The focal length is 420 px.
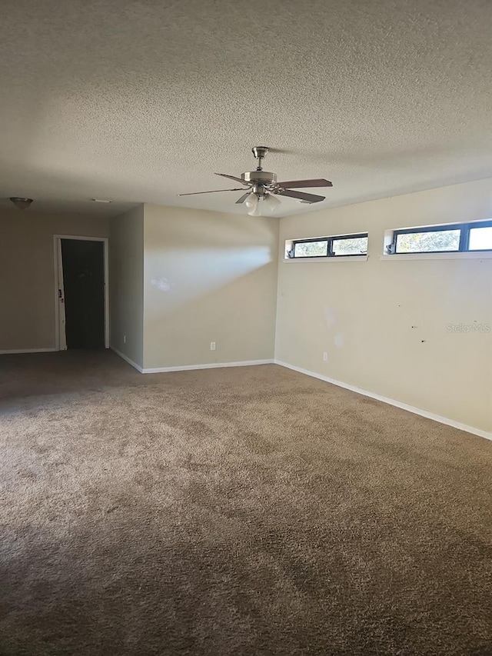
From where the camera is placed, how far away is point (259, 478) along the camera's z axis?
2.92 metres

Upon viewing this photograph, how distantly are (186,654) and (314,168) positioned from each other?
333cm

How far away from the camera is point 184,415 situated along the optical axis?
411cm

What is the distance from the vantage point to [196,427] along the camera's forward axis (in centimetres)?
380

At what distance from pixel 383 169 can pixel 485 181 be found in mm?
1017

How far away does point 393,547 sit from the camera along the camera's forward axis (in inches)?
87.9

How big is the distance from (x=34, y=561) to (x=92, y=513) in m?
0.44

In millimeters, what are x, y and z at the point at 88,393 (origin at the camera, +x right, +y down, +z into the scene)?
(-1784, 738, 4703)

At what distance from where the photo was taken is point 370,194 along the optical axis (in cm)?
453

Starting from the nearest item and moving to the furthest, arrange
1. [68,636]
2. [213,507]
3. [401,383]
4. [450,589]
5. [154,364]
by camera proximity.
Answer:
[68,636]
[450,589]
[213,507]
[401,383]
[154,364]

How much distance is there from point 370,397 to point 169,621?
365 cm

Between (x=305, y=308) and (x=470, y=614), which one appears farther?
(x=305, y=308)

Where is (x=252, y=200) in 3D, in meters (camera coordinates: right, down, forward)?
(0.05, -0.97, 3.15)

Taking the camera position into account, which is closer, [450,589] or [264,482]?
[450,589]

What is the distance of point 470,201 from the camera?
3830mm

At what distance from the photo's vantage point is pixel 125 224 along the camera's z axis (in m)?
6.29

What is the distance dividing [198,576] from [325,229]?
4.51 m

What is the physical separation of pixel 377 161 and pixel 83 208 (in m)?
4.47

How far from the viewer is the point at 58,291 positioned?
7090mm

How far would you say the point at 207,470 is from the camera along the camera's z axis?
3.02 metres

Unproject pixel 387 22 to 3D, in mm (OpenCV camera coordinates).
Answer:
(510, -1098, 1498)

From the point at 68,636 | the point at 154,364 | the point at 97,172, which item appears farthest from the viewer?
the point at 154,364

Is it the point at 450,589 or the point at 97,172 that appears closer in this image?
the point at 450,589
